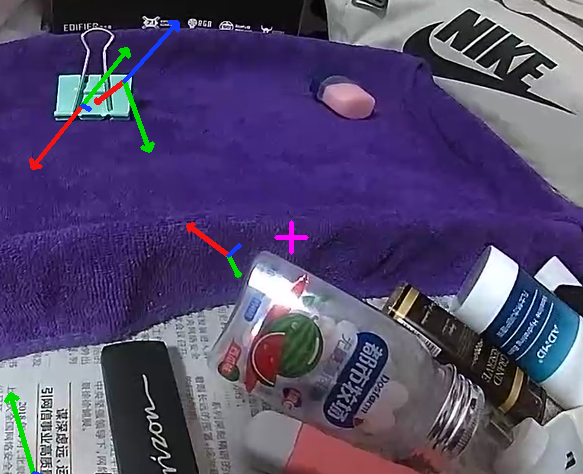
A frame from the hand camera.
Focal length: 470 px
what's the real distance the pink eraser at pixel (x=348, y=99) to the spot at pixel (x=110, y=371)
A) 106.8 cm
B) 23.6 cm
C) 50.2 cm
B
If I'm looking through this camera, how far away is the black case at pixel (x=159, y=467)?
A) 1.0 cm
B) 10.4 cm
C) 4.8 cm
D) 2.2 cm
B
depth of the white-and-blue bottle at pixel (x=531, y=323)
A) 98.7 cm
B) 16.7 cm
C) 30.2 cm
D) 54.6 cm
B
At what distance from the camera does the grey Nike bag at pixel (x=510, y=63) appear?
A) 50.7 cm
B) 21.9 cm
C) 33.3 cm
C
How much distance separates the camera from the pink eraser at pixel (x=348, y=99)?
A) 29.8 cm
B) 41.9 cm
A
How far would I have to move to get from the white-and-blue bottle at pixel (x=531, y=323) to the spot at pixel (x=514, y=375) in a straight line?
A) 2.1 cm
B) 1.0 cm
A
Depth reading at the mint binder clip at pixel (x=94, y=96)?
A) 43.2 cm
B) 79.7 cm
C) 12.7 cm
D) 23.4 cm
D
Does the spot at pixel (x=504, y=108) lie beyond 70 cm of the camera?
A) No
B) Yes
A
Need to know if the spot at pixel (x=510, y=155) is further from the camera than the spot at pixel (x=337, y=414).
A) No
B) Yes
B
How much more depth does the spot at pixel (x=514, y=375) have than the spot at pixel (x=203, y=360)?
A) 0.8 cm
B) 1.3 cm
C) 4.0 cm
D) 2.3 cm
D
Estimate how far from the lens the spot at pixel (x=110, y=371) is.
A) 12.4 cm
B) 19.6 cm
A
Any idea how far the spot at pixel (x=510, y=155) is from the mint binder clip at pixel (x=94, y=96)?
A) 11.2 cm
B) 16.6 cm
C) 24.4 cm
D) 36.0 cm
C
